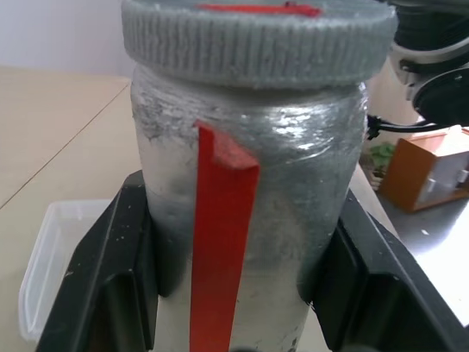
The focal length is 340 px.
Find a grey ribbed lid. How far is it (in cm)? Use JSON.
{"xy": [258, 32], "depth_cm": 4.9}
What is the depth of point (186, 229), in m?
0.063
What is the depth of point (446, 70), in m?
0.247
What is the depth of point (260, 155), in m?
0.055
